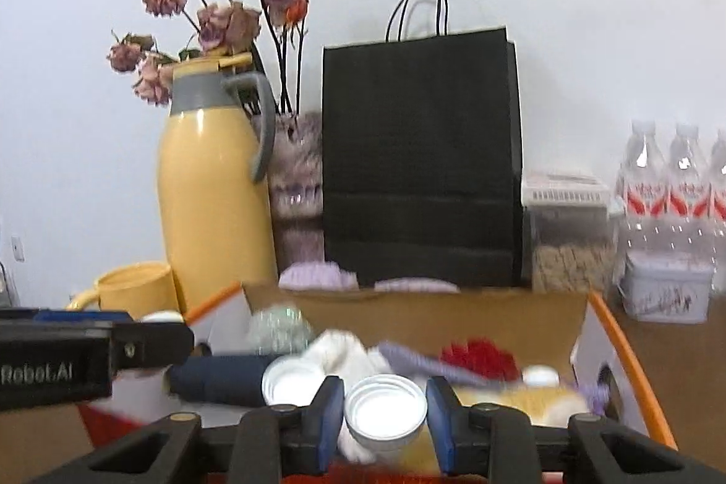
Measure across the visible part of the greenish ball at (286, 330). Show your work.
True size ~ 5.7 cm
Edges: (248, 330), (313, 330)
Size in pixels = 313 - 248 = 65 px
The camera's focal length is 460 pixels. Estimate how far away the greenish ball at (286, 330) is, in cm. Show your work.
Distance from the camera = focal length * true size / size in pixels = 460 * 5.7 / 65 = 40.3 cm
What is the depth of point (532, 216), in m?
0.499
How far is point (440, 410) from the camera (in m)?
0.110
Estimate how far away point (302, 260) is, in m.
0.647
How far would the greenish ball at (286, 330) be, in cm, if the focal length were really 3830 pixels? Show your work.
Distance from the camera = focal length * true size / size in pixels = 3830 * 5.7 / 65 = 335.9 cm
